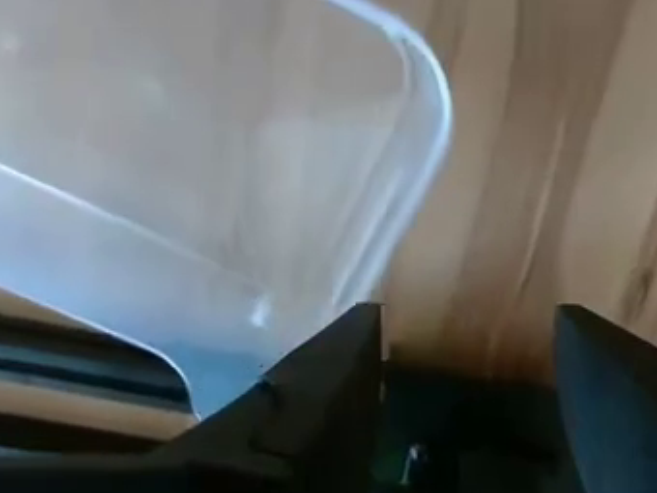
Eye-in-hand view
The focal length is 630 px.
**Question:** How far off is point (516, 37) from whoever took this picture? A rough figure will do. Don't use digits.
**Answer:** two hundred twenty-three millimetres

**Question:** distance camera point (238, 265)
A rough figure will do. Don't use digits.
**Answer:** two hundred eighty millimetres

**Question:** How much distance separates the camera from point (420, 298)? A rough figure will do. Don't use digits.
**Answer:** two hundred seventy-three millimetres

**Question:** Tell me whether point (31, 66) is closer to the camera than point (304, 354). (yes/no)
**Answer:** no

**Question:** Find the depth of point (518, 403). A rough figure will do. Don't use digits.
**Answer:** two hundred seventy-one millimetres

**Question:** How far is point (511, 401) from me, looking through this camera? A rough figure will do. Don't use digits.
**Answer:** two hundred seventy-two millimetres

